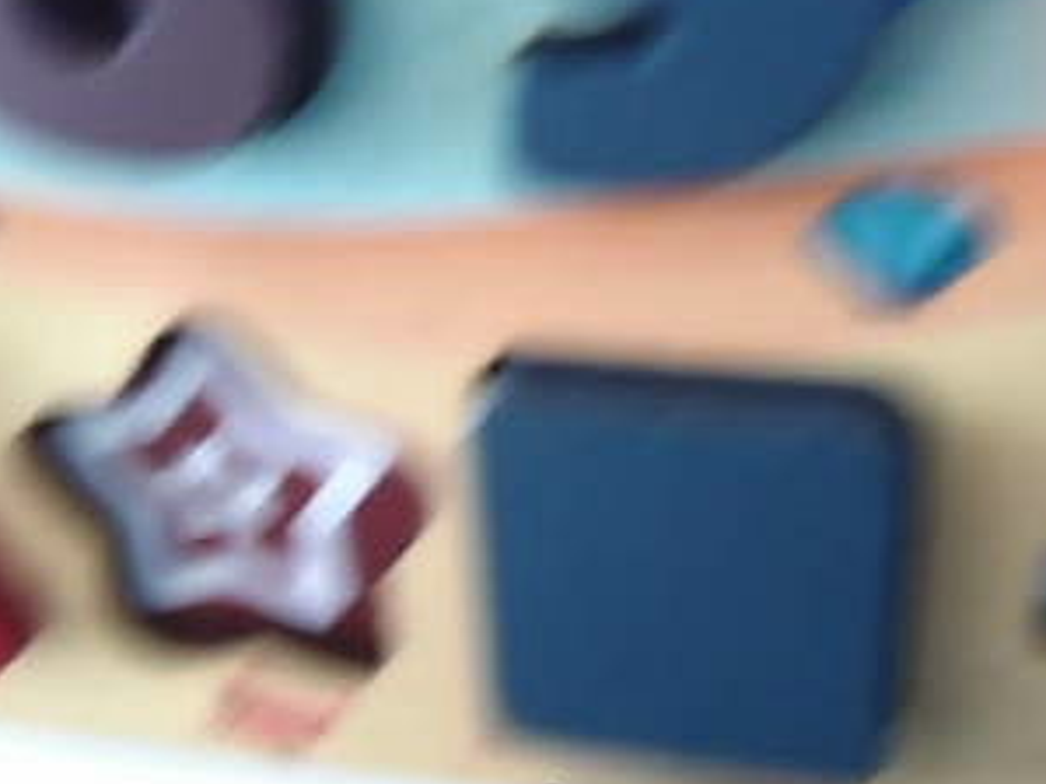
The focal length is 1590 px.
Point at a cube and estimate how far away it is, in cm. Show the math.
Pixel: (694, 568)
Edge pixels: (481, 550), (909, 586)
Size in pixels = sqrt((909 - 481)**2 + (586 - 550)**2) = 430 px
Real size ~ 3.5 cm
Depth = focal length * real size / size in pixels = 1590 * 3.5 / 430 = 12.9 cm
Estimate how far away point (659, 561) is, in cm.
12.7
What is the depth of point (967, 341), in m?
0.120
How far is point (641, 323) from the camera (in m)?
0.124
